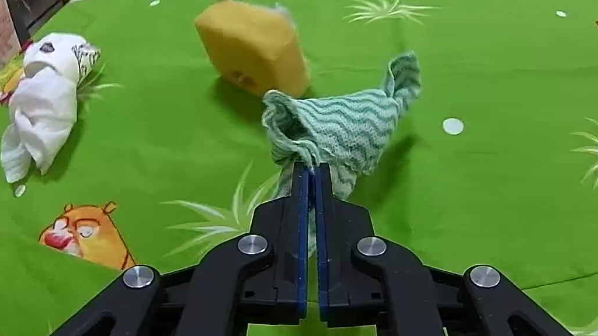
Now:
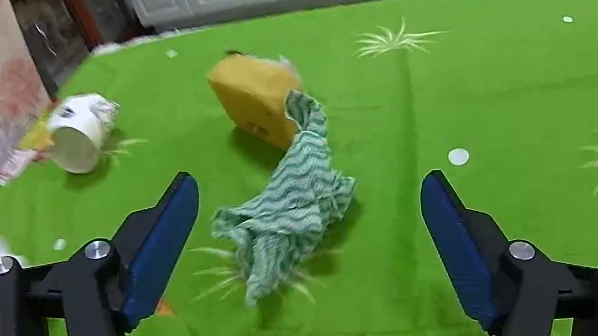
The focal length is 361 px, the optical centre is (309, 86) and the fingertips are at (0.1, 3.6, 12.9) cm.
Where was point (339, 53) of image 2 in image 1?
[330, 16]
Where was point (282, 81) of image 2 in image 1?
[278, 30]
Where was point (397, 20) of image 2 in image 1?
out of view
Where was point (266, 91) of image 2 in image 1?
[261, 38]
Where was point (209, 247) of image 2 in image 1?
[186, 199]
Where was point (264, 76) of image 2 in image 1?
[259, 23]
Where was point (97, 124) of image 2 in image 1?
[75, 64]
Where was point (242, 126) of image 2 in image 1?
[227, 76]
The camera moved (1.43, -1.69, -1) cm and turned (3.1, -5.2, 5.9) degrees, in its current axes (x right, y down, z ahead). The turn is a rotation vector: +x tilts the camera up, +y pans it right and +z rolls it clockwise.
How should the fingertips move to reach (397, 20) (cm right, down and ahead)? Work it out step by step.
Match in image 1: out of view, so can't triangulate
Depth ≈ 31.5 cm
Right of the camera ≈ 7.9 cm
Down from the camera ≈ -6.0 cm
Offset = (right, down, depth) - fingertips = (7.9, -6.0, 31.5) - (0.1, 3.6, 12.9) = (7.8, -9.6, 18.6) cm
Between the fingers? no
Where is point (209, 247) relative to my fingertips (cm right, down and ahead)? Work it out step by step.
Match in image 1: (186, 199)
Lens distortion: large, but it has little effect on this depth
Without the rotation = (186, 199) rotated by (-3.1, 5.2, -5.9) degrees = (233, 228)
Shift in x = 233 - 209 = 24 px
Pixels from centre = 233 - 309 = -76 px
Depth = (focal length * move right - pixels from centre * move ahead) / shift = (361 * 1.43 - (-76) * (-1)) / 24 = (516.23 - 76) / 24 = 440.23 / 24 = 18.3 cm
Right of the camera ≈ -5.6 cm
Down from the camera ≈ 9.0 cm
Offset = (right, down, depth) - fingertips = (-5.6, 9.0, 18.3) - (0.1, 3.6, 12.9) = (-5.7, 5.4, 5.4) cm
Between the fingers? no
